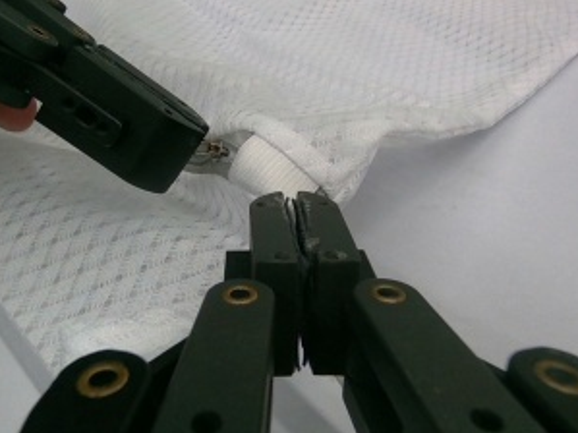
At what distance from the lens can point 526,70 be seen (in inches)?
9.32

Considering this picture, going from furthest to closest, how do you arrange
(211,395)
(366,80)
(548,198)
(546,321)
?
(366,80), (548,198), (546,321), (211,395)

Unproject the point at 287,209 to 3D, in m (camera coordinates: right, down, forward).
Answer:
(-0.001, -0.002, 0.100)

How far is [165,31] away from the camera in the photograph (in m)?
0.257

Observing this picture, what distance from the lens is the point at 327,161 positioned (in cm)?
13.2

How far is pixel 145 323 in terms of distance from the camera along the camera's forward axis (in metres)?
0.113

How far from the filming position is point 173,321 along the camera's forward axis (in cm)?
11.4

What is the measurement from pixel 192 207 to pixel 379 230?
72 mm

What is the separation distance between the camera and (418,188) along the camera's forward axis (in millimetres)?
179

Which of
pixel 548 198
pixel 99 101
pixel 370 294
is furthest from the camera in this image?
pixel 548 198

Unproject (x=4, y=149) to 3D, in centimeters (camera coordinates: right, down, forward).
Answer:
(-13.0, -3.0, 18.4)

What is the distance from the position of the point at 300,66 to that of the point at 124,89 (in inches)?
5.78

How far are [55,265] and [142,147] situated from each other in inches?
2.15

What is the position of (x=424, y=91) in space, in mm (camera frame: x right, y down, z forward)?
(71, -66, 224)

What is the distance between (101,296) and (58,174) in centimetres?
7.8

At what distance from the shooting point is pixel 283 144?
0.123 m

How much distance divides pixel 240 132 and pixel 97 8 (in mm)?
199

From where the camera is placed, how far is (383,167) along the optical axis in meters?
0.187

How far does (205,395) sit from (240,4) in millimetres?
287

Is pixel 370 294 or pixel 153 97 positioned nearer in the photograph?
pixel 370 294

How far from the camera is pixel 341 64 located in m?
0.243

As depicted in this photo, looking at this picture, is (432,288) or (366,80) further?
(366,80)

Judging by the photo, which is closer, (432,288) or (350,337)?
(350,337)
